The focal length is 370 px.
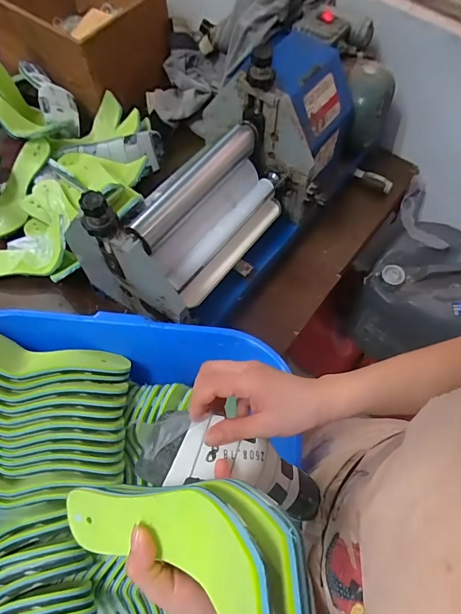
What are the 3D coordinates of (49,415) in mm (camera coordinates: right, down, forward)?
(-244, 153, 485)

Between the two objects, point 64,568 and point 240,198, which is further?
point 240,198

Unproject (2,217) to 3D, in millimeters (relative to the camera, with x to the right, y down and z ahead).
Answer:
(-476, -165, 856)

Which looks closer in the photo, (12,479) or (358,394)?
(358,394)

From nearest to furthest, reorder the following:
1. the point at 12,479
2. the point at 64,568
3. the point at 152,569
the point at 152,569
the point at 64,568
the point at 12,479

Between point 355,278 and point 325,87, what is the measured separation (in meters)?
0.715

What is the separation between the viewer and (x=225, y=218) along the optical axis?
2.226ft

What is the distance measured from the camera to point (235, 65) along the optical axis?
85.4cm

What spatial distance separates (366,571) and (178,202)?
0.541m

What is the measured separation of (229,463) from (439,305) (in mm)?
736

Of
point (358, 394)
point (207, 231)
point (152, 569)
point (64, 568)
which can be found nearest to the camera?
point (152, 569)

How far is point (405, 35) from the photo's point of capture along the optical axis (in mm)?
799

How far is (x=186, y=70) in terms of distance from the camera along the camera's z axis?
1.069 meters

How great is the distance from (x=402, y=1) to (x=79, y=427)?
36.73 inches

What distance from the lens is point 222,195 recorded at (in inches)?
26.51

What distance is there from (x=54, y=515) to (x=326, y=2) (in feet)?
3.334

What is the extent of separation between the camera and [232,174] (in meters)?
0.682

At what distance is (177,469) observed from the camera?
12.08 inches

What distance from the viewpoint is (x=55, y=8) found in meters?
1.147

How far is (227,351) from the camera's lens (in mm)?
546

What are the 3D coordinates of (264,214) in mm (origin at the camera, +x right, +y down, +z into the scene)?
(65, -154, 747)

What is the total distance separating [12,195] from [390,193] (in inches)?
32.17

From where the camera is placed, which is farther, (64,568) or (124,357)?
(124,357)
